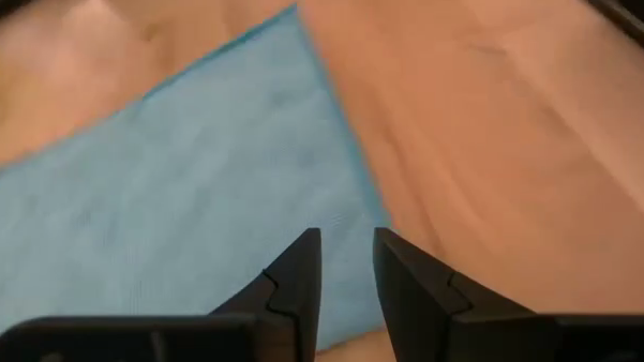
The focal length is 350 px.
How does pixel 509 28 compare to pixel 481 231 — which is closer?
pixel 481 231

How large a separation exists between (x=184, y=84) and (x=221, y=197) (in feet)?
0.36

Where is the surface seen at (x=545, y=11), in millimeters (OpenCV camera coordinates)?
(115, -87, 179)

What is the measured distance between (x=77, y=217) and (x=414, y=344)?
0.23m

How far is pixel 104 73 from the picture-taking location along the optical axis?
0.978 ft

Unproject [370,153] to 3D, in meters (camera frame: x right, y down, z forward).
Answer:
(0.024, -0.014, 0.173)

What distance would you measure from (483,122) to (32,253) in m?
0.28

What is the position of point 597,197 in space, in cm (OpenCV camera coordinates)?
(10.5, 0.6, 13.2)

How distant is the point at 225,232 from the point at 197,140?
0.235 feet

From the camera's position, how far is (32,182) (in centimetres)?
25.5

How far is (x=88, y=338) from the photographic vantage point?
0.03 metres

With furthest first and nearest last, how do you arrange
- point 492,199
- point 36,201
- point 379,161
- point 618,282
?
point 36,201, point 379,161, point 492,199, point 618,282

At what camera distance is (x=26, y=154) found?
27.7 centimetres

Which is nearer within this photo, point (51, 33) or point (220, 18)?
point (220, 18)

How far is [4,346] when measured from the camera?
0.114 feet

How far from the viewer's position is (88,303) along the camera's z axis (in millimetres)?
185

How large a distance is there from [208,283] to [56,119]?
9.10 inches

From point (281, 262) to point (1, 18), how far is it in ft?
2.00

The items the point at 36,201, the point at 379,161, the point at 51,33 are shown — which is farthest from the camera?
the point at 51,33

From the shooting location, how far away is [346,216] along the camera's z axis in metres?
0.16

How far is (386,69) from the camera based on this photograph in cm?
19.6

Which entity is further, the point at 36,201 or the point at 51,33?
the point at 51,33

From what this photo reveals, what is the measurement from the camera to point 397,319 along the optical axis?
0.277 ft
